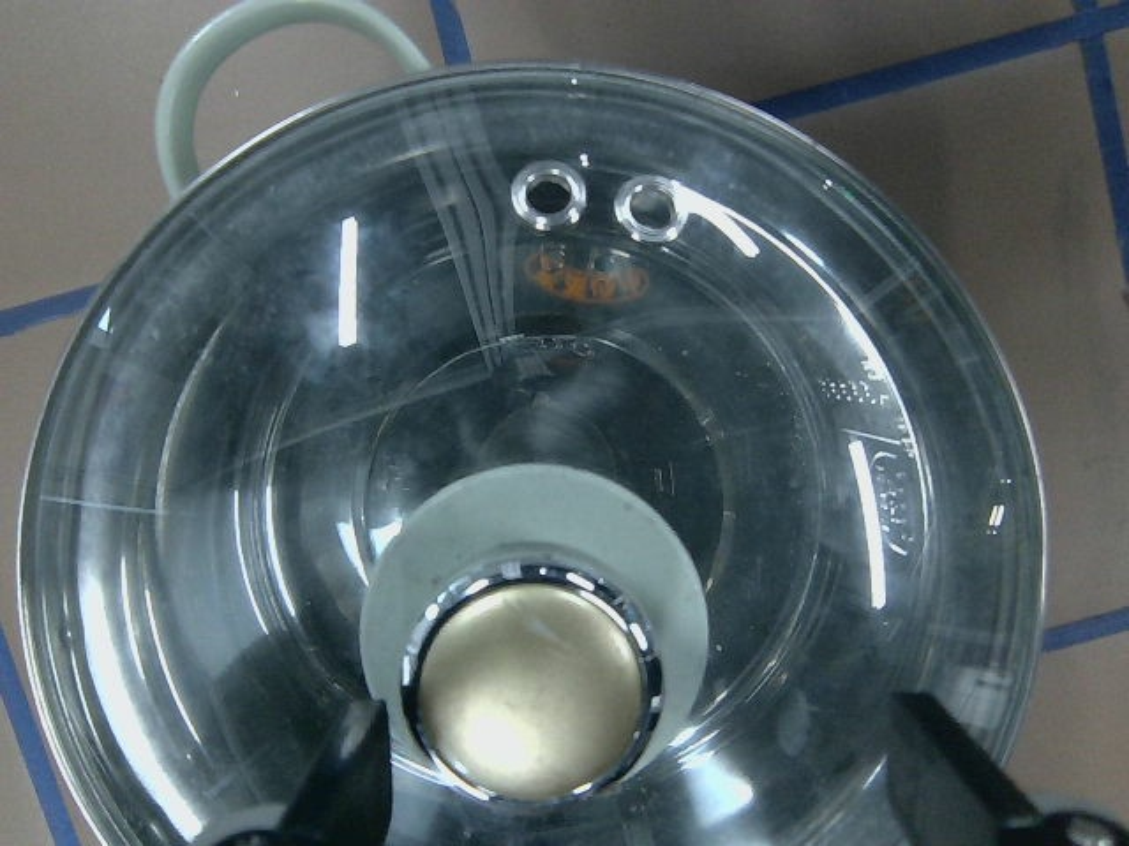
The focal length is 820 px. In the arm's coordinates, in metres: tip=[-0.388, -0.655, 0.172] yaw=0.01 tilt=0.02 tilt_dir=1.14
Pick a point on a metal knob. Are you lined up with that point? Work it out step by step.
Metal knob: at (535, 684)
Where the gripper would land: (632, 718)
Gap right in the picture ≈ -0.019 m
Gap up in the picture ≈ 0.016 m
Picture right, in the arm's axes = (cos(yaw), sin(yaw)) = (cos(0.01), sin(0.01)) = (1.000, 0.010)
Picture up, in the arm's axes = (-sin(yaw), cos(yaw)) = (-0.010, 1.000)
Move = gap right · picture right + gap up · picture up = -0.019 · (1.000, 0.010) + 0.016 · (-0.010, 1.000) = (-0.019, 0.016) m
Target = tip + move = (-0.388, -0.655) + (-0.019, 0.016) = (-0.407, -0.639) m
Length of the move = √((-0.019)² + 0.016²) = 0.025 m
Lined up (within 0.02 m)? 0.025 ≥ 0.02, so no
